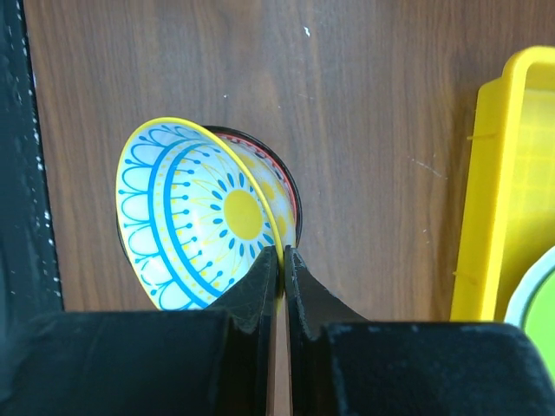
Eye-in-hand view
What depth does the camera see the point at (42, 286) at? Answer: It's roughly 300 millimeters from the lens.
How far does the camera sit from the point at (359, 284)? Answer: Roughly 325 millimeters.
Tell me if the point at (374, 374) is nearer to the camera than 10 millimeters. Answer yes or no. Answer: no
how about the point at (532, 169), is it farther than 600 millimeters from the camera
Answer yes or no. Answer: no
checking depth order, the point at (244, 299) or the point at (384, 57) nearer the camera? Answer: Going with the point at (244, 299).
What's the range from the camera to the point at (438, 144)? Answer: It's roughly 311 millimeters from the lens.
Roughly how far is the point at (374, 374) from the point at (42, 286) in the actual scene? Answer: I'd say 353 millimeters.
